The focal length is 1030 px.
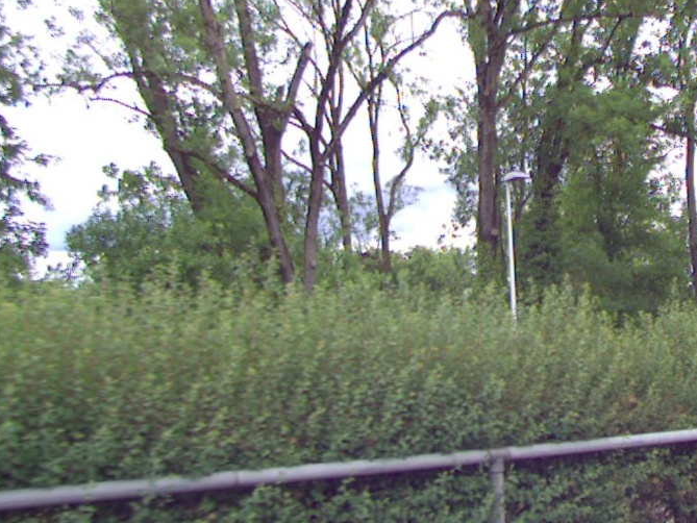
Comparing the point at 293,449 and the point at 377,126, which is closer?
the point at 293,449

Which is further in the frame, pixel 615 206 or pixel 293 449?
pixel 615 206

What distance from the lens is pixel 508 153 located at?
28240 millimetres

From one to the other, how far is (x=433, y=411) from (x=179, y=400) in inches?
45.5

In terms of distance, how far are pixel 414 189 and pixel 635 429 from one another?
31199 millimetres

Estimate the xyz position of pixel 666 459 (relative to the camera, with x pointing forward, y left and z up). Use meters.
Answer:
(5.44, -1.74, -1.04)

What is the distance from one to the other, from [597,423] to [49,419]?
2.57 m

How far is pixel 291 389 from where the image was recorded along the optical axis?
4251mm

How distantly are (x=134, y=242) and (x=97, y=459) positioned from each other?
1549cm

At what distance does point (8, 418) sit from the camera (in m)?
3.51

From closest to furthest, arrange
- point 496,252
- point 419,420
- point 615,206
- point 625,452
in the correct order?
point 419,420 < point 625,452 < point 496,252 < point 615,206

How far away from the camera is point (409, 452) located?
4.31 m

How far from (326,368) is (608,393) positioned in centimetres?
167

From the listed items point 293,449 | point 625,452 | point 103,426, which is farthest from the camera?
point 625,452

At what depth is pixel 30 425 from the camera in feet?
11.4

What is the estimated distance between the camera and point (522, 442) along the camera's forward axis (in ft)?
15.1

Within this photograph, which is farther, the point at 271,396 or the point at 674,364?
the point at 674,364

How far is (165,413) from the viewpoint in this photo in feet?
12.6

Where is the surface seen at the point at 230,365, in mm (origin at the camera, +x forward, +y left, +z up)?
(4222, 463, -403)

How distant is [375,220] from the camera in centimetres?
3612

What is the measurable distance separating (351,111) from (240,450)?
18.1 meters

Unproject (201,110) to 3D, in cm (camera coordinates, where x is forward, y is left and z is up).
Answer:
(2574, 344, 346)

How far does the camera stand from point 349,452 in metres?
4.17
